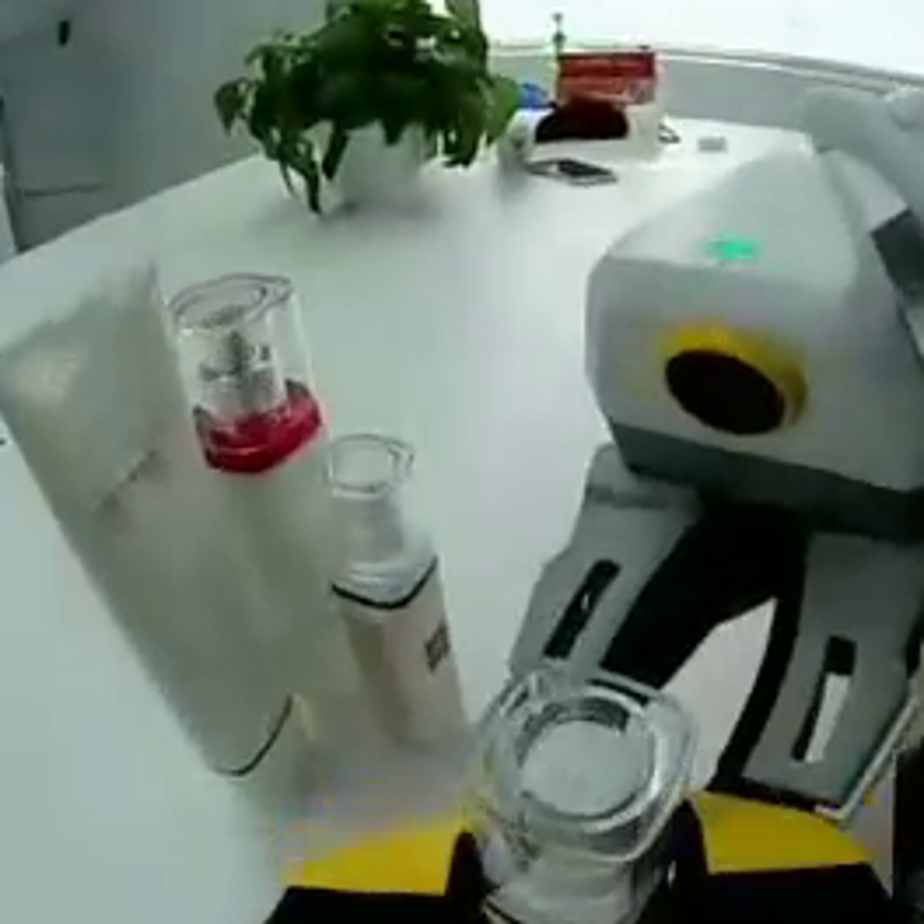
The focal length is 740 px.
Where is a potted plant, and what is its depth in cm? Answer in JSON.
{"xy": [390, 85], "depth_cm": 76.9}
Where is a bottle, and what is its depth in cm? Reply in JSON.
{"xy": [390, 572], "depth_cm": 20.8}
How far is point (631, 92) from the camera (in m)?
1.419
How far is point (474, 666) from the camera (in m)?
0.295
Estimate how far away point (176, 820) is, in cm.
22.3
